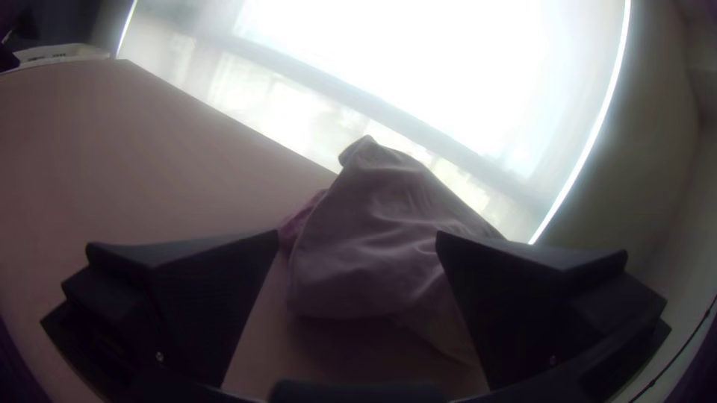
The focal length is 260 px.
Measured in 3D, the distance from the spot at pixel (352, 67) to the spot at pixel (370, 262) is 0.573 meters.
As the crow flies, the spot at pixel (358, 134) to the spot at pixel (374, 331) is 0.534 meters.
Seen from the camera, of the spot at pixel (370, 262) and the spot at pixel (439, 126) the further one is the spot at pixel (439, 126).
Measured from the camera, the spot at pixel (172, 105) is 0.458 meters away.
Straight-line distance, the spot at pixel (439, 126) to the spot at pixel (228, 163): 0.521 meters.
